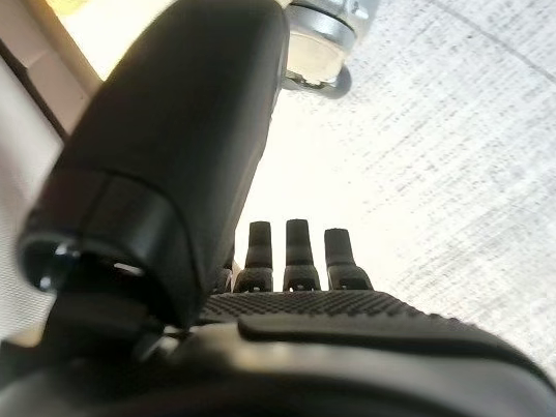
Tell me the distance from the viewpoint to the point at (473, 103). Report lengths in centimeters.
61.3 cm
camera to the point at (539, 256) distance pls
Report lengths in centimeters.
64.8 cm
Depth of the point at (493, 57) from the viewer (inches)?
23.3 in
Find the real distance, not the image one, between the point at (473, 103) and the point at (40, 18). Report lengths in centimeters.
79.2 cm
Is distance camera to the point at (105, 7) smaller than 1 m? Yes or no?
yes
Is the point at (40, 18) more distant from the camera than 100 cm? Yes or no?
no
